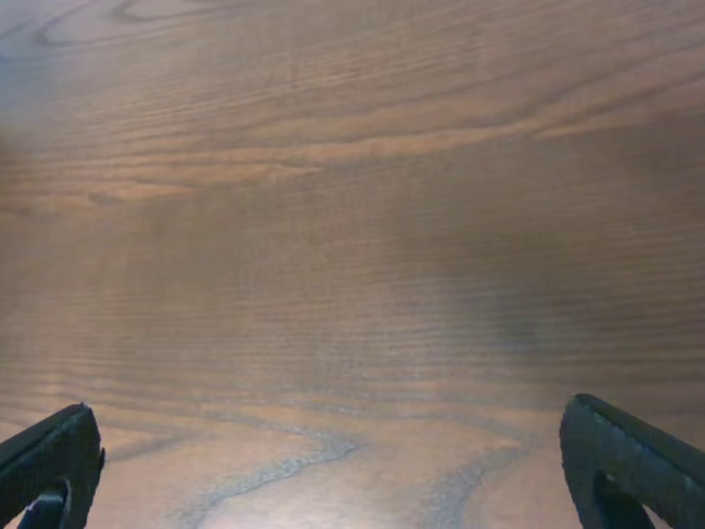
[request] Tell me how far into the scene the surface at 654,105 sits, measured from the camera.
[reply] approx. 0.292 meters
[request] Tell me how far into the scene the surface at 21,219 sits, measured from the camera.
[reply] approx. 0.401 meters
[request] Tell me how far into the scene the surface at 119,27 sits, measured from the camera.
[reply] approx. 0.478 meters
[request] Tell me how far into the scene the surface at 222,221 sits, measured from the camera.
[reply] approx. 0.341 meters
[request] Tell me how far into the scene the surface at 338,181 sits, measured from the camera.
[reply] approx. 0.328 meters
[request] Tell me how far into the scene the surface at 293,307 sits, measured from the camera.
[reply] approx. 0.300 meters
